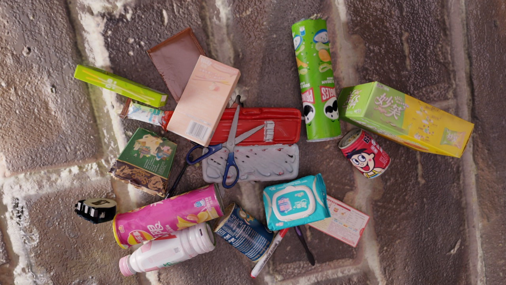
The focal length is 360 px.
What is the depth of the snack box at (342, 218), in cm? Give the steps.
Edges: (309, 223), (356, 246)
Real size across the line of sight ≈ 11.4 cm
Size in pixels = √((356 − 309)² + (246 − 223)²) = 52 px
Depth = focal length × real size ÷ size in pixels = 360 × 11.4 ÷ 52 = 78.9 cm
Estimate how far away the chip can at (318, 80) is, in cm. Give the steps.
Edges: (308, 18), (326, 140)
Real size across the line of sight ≈ 24.3 cm
Size in pixels = √((326 − 308)² + (140 − 18)²) = 123 px
Depth = focal length × real size ÷ size in pixels = 360 × 24.3 ÷ 123 = 71.1 cm
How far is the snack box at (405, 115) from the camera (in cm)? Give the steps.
Edges: (340, 92), (466, 145)
Real size across the line of sight ≈ 26.8 cm
Size in pixels = √((466 − 340)² + (145 − 92)²) = 137 px
Depth = focal length × real size ÷ size in pixels = 360 × 26.8 ÷ 137 = 70.4 cm
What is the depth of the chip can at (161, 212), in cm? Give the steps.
Edges: (113, 234), (221, 200)
Real size across the line of sight ≈ 22.6 cm
Size in pixels = √((221 − 113)² + (234 − 200)²) = 113 px
Depth = focal length × real size ÷ size in pixels = 360 × 22.6 ÷ 113 = 72.0 cm
